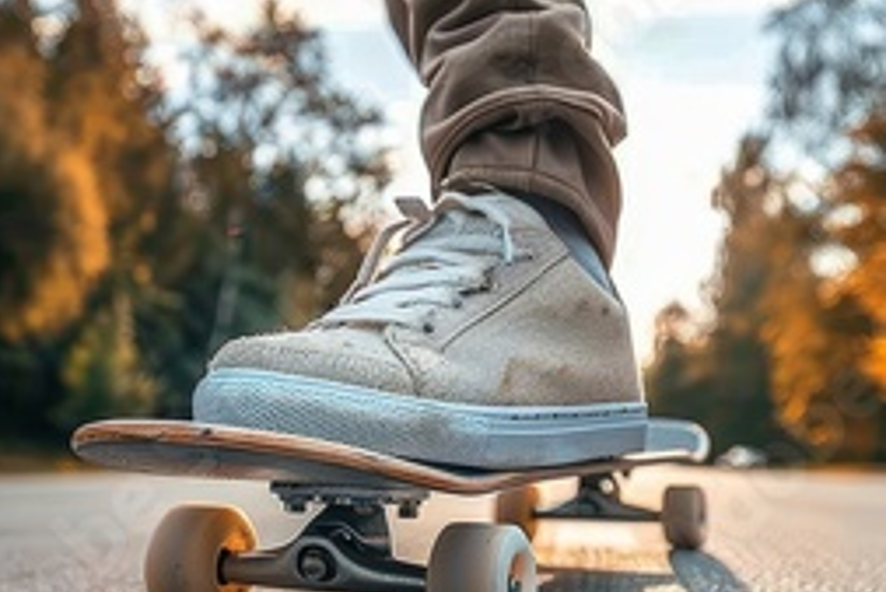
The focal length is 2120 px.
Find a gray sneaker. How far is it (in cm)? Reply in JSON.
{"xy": [450, 352], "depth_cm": 118.6}
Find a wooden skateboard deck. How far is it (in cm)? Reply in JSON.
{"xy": [341, 457], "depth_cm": 106.0}
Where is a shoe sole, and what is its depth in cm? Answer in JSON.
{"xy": [421, 422], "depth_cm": 113.8}
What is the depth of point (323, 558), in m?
1.13
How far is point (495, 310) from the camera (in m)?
1.24
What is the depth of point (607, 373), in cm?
131.5
